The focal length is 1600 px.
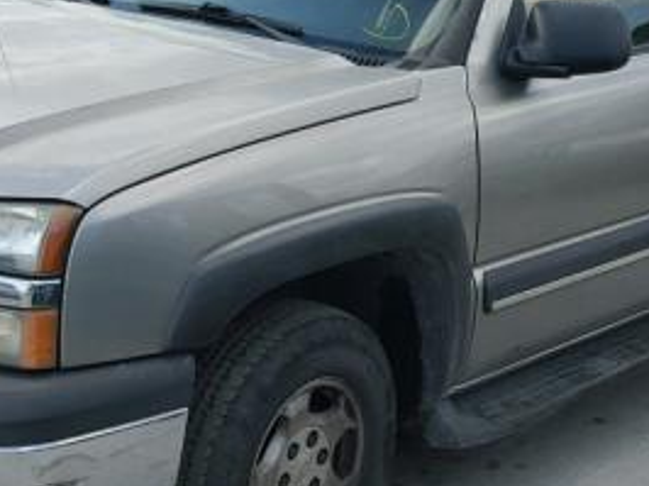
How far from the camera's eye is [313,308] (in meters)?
3.55

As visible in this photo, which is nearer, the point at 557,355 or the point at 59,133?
the point at 59,133

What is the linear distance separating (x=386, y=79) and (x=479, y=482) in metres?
1.39

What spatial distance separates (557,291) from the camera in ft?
13.9

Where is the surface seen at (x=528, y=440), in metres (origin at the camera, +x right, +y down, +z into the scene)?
(0.61, 0.60, 4.89)

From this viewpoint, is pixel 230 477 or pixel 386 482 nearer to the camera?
pixel 230 477

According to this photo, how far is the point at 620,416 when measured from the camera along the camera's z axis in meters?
5.15

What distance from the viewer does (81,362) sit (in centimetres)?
304

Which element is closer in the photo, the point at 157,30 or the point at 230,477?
the point at 230,477

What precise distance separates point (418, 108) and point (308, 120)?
0.35 meters

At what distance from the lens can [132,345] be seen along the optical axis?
3098 mm

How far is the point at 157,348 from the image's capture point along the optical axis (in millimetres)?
3129

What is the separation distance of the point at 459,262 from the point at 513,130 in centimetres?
37

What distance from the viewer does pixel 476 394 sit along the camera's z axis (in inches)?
164

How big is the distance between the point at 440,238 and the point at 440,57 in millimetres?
453

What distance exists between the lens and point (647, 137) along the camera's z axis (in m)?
4.43

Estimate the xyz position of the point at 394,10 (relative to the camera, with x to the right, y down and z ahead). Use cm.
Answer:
(18, -58, 400)

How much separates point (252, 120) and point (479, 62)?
30.4 inches

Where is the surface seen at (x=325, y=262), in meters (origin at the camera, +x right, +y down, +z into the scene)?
(0.00, 0.04, 3.44)

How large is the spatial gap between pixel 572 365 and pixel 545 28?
3.61ft

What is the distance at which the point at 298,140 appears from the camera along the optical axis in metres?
3.43
